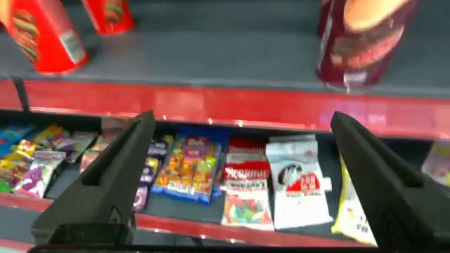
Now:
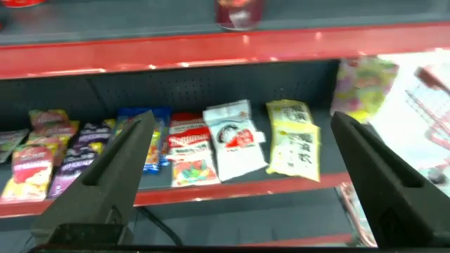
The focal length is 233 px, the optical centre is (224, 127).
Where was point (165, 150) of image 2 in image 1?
[219, 180]
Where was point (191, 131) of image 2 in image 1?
[250, 163]
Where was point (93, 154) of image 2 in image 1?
[148, 170]
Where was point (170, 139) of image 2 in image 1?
[226, 169]
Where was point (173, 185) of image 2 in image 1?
[222, 221]
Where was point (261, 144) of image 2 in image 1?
[327, 193]
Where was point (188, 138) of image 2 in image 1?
[245, 172]
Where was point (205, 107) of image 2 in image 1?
[269, 139]
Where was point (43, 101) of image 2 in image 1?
hidden
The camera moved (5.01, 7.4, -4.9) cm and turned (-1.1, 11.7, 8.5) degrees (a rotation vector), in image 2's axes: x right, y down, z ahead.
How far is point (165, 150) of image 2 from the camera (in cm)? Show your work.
In image 1: (219, 180)
Lens distortion: small
With the camera's turn undone = (219, 180) rotated by (1.1, -11.7, -8.5) degrees = (179, 180)
Shift in y = 180 − 150 = 30 px
Pixels from centre = 180 − 127 = 53 px
Depth = (focal length × move down − pixels from centre × move ahead) ÷ shift = (233 × 7.4 − 53 × (-4.9)) ÷ 30 = (1724.2 − (-259.7)) ÷ 30 = 1983.9 ÷ 30 = 66.1 cm
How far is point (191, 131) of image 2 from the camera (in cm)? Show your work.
In image 1: (250, 163)
Lens distortion: small
With the camera's turn undone = (250, 163) rotated by (1.1, -11.7, -8.5) degrees = (207, 158)
Shift in y = 158 − 131 = 27 px
Pixels from centre = 158 − 127 = 31 px
Depth = (focal length × move down − pixels from centre × move ahead) ÷ shift = (233 × 7.4 − 31 × (-4.9)) ÷ 27 = (1724.2 − (-151.9)) ÷ 27 = 1876.1 ÷ 27 = 69.5 cm
